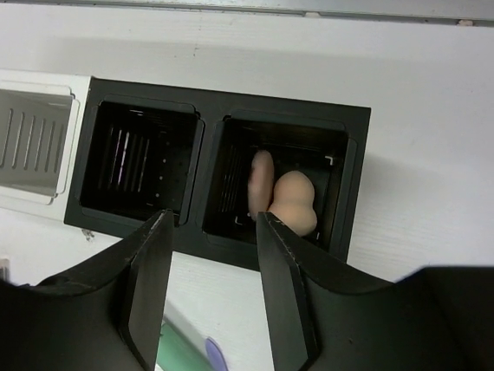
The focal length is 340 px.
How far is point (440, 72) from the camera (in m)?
0.30
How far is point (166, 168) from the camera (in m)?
0.34
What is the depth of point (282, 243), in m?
0.10
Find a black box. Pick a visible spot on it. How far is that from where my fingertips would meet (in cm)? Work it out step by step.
Where the fingertips would meet: at (213, 218), depth ≈ 14.9 cm
Black box: at (161, 147), depth ≈ 34.0 cm
Ahead = object depth − fingertip depth = 34.0 − 14.9 = 19.1 cm
Right of the fingertips ≈ -5.2 cm
Down from the fingertips ≈ -4.3 cm
Straight-line distance = √(ahead² + right² + down²) = √(19.1² + (-5.2)² + (-4.3)²) = 20.3 cm
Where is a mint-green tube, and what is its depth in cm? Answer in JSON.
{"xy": [183, 362], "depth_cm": 31.3}
